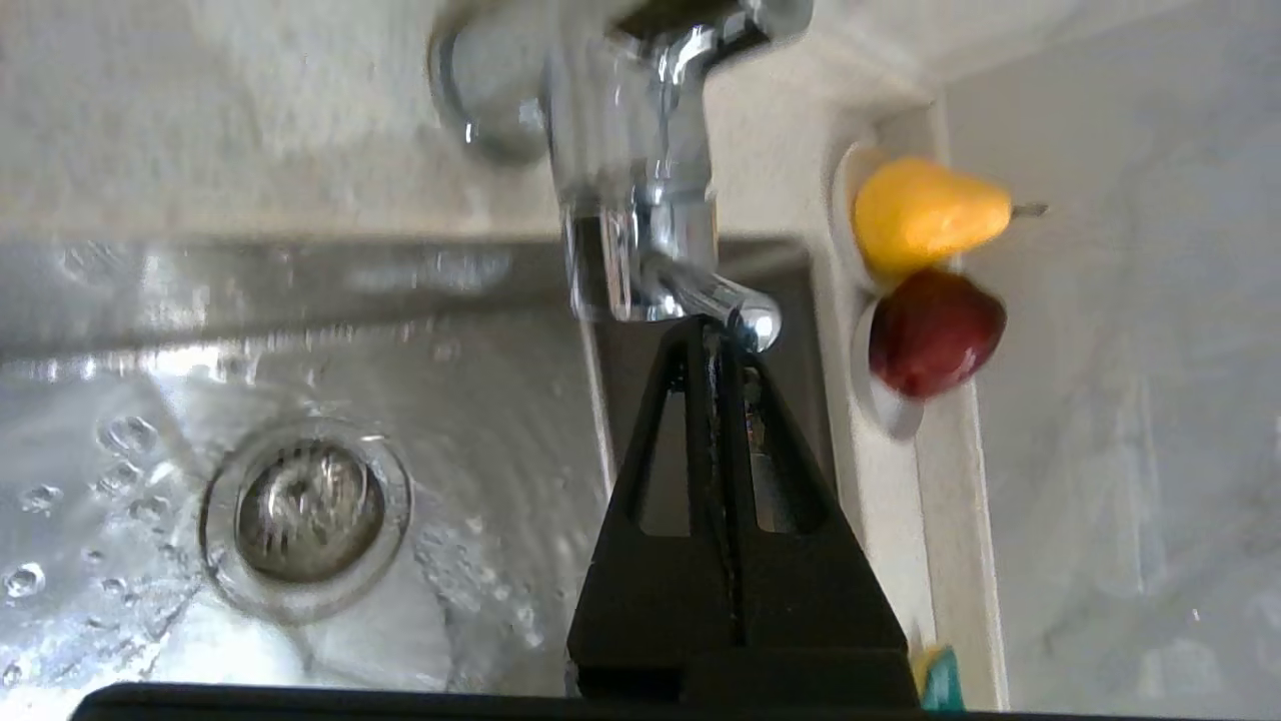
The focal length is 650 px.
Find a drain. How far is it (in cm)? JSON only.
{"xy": [304, 517], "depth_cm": 39.4}
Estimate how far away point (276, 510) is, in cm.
38.1
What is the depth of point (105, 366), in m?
0.32
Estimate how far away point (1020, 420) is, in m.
0.49
